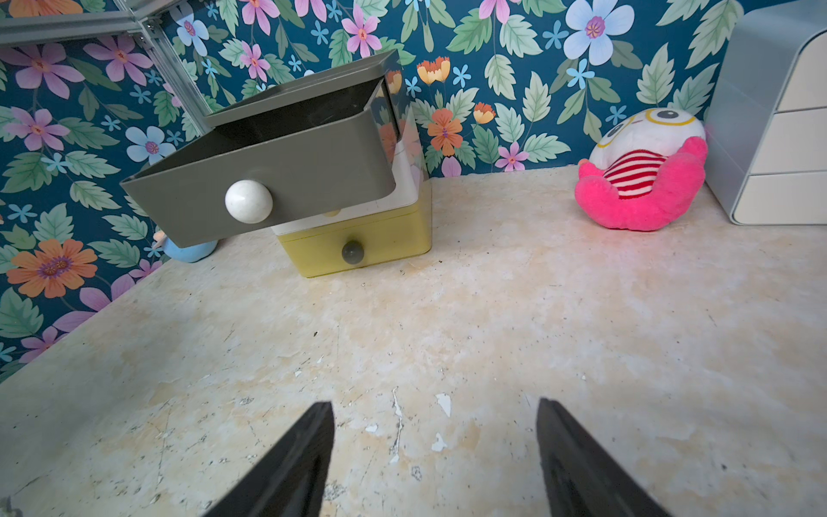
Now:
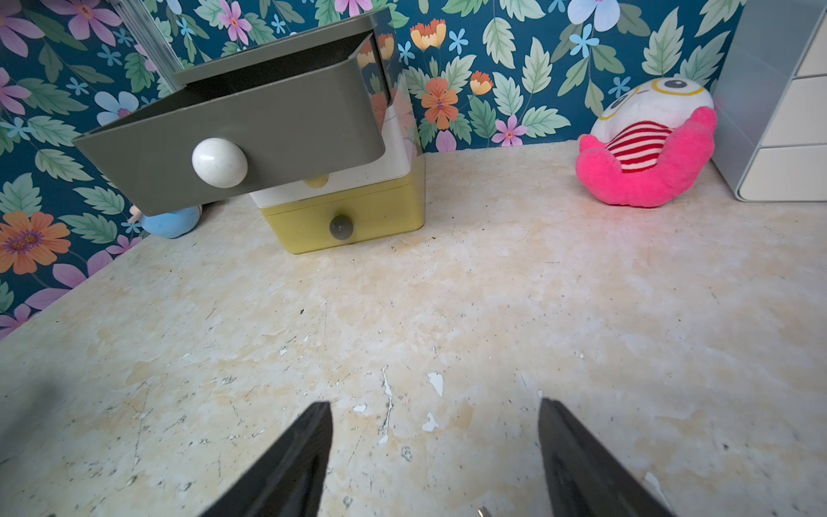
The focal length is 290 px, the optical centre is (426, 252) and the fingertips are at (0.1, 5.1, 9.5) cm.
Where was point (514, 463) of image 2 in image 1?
[520, 483]
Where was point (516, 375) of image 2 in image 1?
[520, 396]
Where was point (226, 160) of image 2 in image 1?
[255, 200]
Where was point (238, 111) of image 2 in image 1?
[267, 157]
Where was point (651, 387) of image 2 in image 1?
[650, 408]
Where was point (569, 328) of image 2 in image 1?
[571, 349]
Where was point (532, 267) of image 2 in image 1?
[535, 290]
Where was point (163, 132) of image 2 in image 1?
[200, 176]
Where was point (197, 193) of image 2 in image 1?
[226, 228]
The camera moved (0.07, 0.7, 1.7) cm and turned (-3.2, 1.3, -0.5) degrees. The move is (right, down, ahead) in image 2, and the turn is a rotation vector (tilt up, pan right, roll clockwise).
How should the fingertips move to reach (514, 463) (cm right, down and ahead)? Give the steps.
Match in image 1: (520, 483)
Lens distortion: small
Without the rotation = (520, 483) rotated by (3.2, -1.3, 0.5) degrees = (507, 457)
Shift in x = 507 - 514 = -7 px, too small to triangulate
Depth by eye: about 18.3 cm
Right of the camera: about 5.5 cm
Down from the camera: about 12.5 cm
From the fingertips = (right, down, depth) - fingertips = (5.5, 12.5, 18.3) - (0.1, 5.1, 9.5) = (5.4, 7.4, 8.8) cm
Between the fingers? no
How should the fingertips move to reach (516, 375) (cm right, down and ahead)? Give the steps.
Match in image 1: (520, 396)
Lens distortion: small
Without the rotation = (520, 396) rotated by (3.2, -1.3, 0.5) degrees = (509, 376)
Shift in x = 509 - 516 = -7 px, too small to triangulate
Depth by eye: about 22.2 cm
Right of the camera: about 6.8 cm
Down from the camera: about 8.8 cm
From the fingertips = (right, down, depth) - fingertips = (6.8, 8.8, 22.2) - (0.1, 5.1, 9.5) = (6.7, 3.7, 12.7) cm
Between the fingers? no
